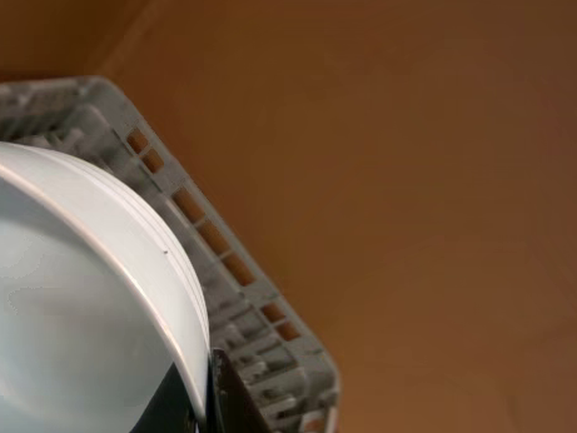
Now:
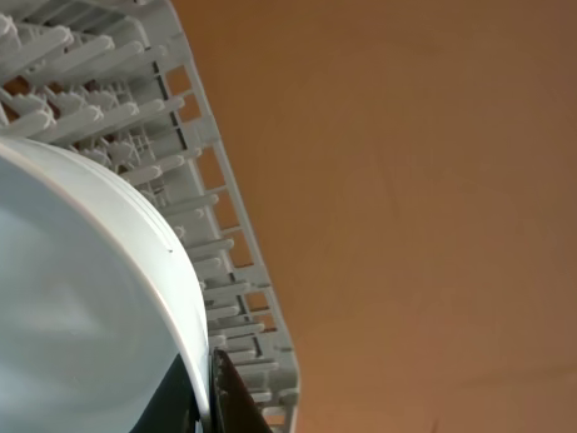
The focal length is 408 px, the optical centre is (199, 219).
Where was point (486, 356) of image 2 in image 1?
[528, 310]
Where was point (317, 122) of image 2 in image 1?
[275, 132]
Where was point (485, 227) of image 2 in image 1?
[470, 180]
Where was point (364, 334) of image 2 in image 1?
[393, 318]
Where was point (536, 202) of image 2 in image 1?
[512, 140]
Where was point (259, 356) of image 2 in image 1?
[294, 363]
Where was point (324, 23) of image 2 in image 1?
[251, 45]
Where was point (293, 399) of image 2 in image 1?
[332, 400]
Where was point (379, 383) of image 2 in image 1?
[427, 364]
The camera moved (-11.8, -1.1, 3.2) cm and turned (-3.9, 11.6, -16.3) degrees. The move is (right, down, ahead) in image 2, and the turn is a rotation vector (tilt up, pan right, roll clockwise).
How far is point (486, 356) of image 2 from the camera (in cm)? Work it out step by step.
In image 1: (528, 310)
Lens distortion: small
With the camera's turn undone = (528, 310) rotated by (3.9, -11.6, 16.3) degrees = (378, 338)
Shift in x = 378 − 486 = -108 px
Pixels from centre = 378 − 199 = 179 px
Depth = (focal length × move right − pixels from centre × move ahead) / shift = (408 × (-11.8) − 179 × 3.2) / (-108) = (-4814.4 − 572.8) / (-108) = -5387.2 / (-108) = 49.9 cm
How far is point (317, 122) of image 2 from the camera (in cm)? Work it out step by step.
In image 1: (275, 132)
Lens distortion: small
With the camera's turn undone = (275, 132) rotated by (3.9, -11.6, 16.3) degrees = (218, 118)
Shift in x = 218 − 317 = -99 px
Pixels from centre = 218 − 199 = 19 px
Depth = (focal length × move right − pixels from centre × move ahead) / shift = (408 × (-11.8) − 19 × 3.2) / (-99) = (-4814.4 − 60.8) / (-99) = -4875.2 / (-99) = 49.2 cm
